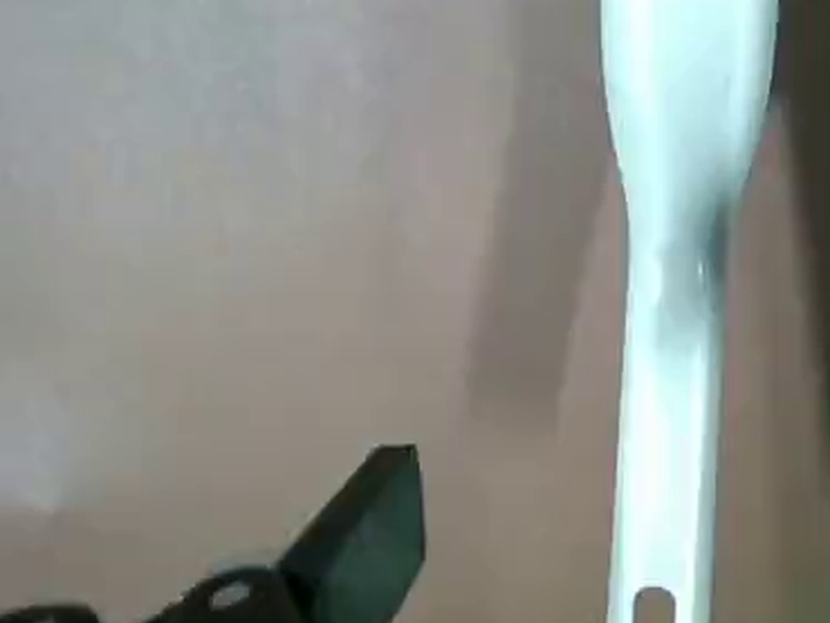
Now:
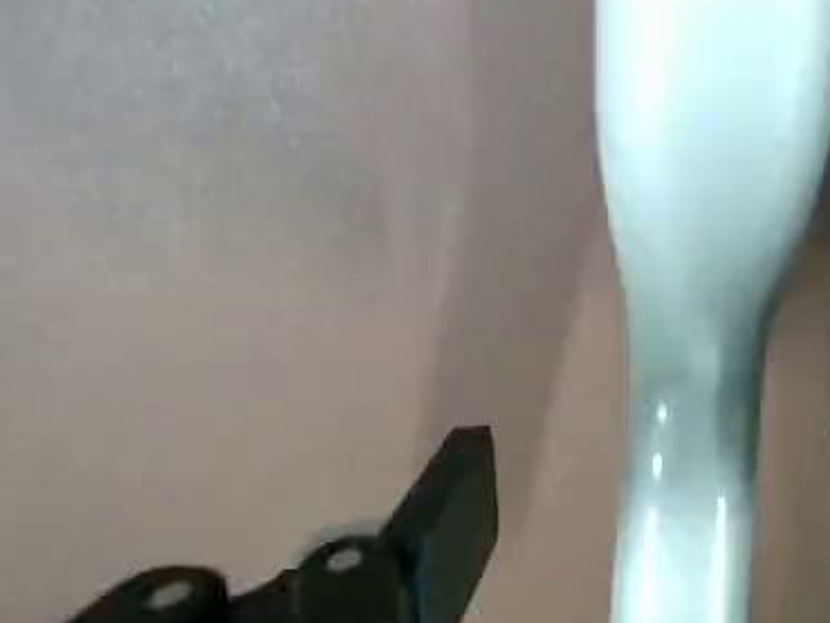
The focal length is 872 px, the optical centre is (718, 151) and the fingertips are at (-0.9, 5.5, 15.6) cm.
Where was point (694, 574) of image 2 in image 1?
[676, 406]
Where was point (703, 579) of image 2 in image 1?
[683, 410]
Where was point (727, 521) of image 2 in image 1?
[702, 363]
